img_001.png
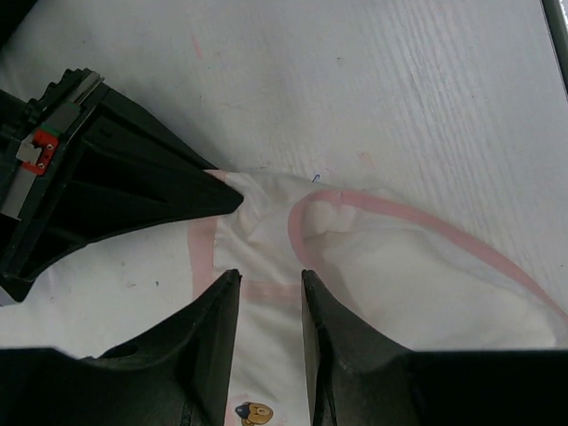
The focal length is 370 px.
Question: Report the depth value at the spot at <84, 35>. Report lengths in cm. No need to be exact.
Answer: Around 23cm

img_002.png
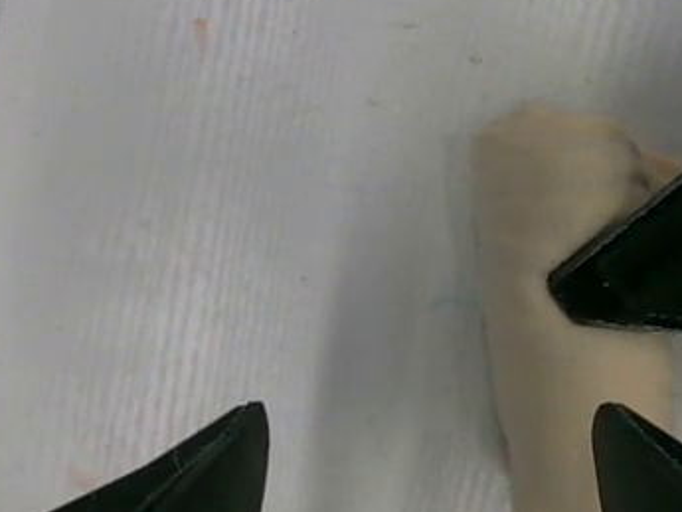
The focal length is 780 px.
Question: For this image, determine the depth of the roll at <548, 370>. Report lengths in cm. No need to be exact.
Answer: Around 18cm

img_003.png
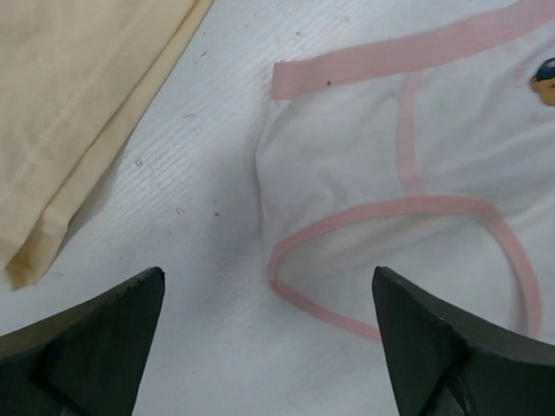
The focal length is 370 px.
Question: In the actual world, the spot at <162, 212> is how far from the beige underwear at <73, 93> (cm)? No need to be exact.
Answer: Around 7cm

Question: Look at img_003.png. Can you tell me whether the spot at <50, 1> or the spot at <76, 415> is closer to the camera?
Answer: The spot at <76, 415>

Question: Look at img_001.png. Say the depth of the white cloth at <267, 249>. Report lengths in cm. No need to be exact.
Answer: Around 21cm

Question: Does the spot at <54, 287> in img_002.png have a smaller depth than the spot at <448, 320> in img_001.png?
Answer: No

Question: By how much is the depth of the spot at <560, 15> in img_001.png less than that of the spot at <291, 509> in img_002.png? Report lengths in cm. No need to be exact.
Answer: 6cm

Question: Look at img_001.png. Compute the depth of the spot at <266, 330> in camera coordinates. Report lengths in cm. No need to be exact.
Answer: Around 22cm

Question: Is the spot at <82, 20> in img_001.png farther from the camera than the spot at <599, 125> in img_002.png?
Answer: Yes

